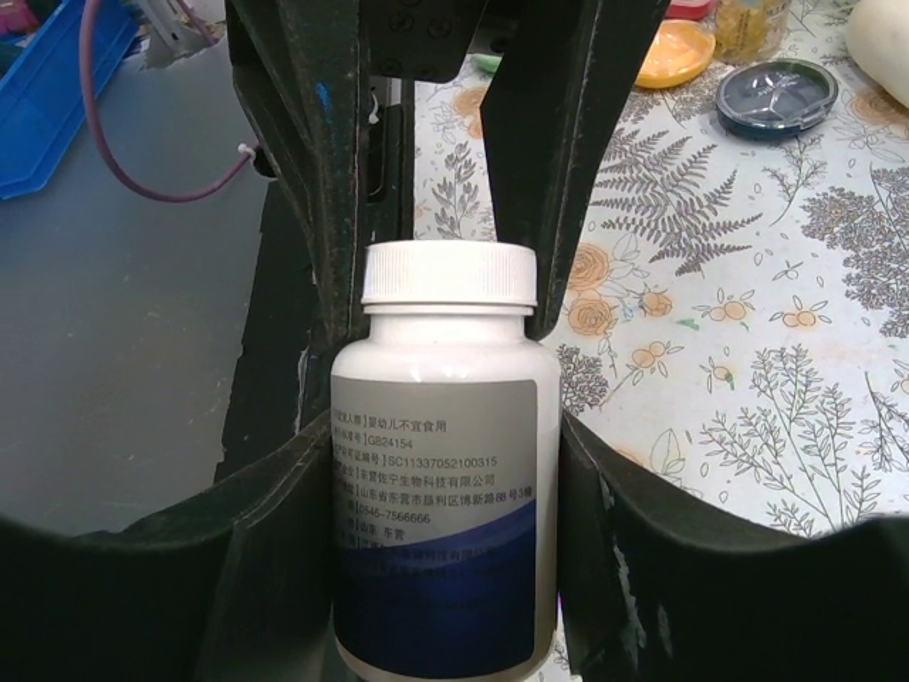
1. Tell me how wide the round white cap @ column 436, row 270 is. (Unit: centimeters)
That'd be about 1.2 centimeters.
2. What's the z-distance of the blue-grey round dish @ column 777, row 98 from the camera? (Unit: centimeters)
The camera is 38.6 centimeters from the blue-grey round dish @ column 777, row 98.
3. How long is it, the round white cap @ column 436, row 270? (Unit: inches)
Approximately 1.4 inches.
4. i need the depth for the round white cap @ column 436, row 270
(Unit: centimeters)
That's 10.5 centimeters.
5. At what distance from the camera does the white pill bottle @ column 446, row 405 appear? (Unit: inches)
4.0 inches from the camera.
